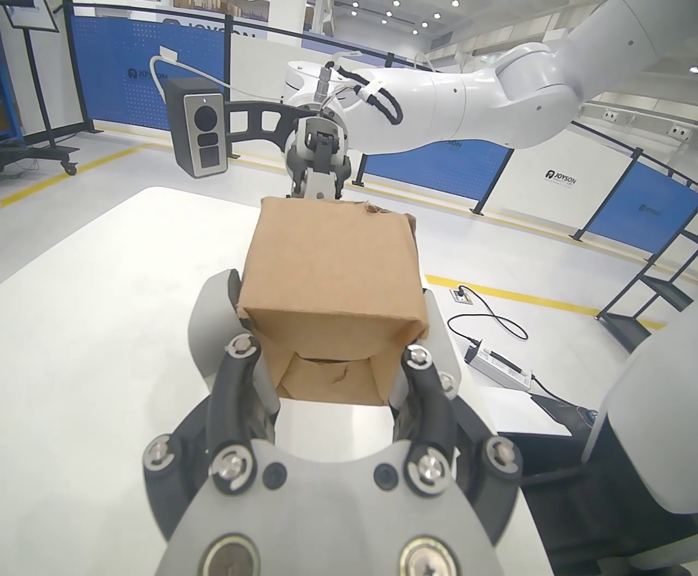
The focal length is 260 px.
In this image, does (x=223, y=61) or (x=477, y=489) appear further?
(x=223, y=61)

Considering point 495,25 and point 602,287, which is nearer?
point 602,287

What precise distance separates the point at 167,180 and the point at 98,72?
159.1 centimetres

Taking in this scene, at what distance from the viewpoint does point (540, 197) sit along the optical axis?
291.3 centimetres

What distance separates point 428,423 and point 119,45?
3718 mm

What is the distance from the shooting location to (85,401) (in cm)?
21.0

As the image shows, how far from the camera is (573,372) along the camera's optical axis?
1.300 m

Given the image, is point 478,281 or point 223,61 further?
point 223,61

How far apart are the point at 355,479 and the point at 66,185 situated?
2563 millimetres

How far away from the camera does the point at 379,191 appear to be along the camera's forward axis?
9.545ft

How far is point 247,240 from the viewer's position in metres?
0.466

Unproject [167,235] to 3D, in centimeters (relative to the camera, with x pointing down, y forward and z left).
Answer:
(-9.4, 42.1, 27.2)

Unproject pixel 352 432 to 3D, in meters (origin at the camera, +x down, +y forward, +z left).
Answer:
(0.133, 0.247, -0.018)

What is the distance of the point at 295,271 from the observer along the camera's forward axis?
10.0 cm

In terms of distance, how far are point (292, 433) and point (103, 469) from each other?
0.144 meters

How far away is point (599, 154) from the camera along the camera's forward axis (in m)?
2.551

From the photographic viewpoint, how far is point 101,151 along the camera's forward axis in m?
2.220

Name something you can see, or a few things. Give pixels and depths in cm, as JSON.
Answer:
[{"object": "carton", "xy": [333, 262], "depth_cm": 10.4}]
